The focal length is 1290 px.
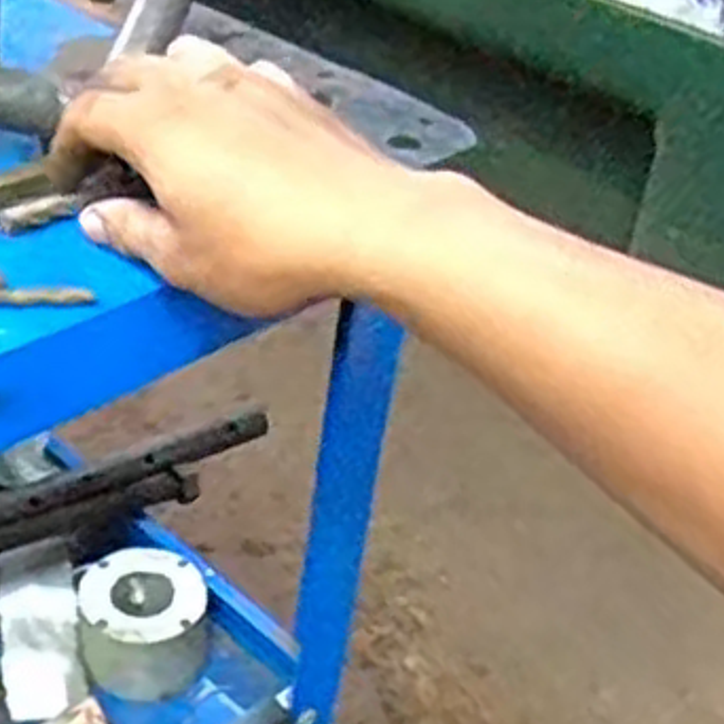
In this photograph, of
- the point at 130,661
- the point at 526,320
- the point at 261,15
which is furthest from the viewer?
the point at 261,15

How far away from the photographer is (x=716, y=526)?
14.64 inches

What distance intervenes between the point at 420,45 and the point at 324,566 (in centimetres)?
129.3

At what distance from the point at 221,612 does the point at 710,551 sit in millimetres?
440

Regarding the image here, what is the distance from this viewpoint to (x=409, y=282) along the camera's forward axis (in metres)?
0.39

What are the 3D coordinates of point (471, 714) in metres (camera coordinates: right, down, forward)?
(0.102, 0.335, 1.233)

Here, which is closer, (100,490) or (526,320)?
(526,320)

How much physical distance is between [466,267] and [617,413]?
60mm

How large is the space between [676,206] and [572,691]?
0.72m

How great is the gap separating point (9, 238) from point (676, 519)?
26.2 cm

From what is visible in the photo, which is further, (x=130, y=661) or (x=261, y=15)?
(x=261, y=15)

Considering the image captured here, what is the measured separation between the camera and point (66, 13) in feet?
2.18

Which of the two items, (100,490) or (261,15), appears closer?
(100,490)

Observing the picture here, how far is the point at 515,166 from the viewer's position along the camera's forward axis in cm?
188.4

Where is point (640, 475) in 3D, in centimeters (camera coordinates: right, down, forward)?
(7.8, 3.3, 38.0)

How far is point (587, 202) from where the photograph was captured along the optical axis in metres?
1.83

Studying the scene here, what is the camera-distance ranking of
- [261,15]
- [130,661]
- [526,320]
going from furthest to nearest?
1. [261,15]
2. [130,661]
3. [526,320]

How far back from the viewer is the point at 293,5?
2011 millimetres

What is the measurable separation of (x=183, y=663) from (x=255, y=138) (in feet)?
1.36

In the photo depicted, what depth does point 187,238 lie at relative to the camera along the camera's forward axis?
42.8cm

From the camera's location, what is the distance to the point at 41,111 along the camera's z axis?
510 mm

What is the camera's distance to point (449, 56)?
182.4 cm

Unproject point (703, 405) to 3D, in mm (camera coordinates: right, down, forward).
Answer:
(92, 12, 368)
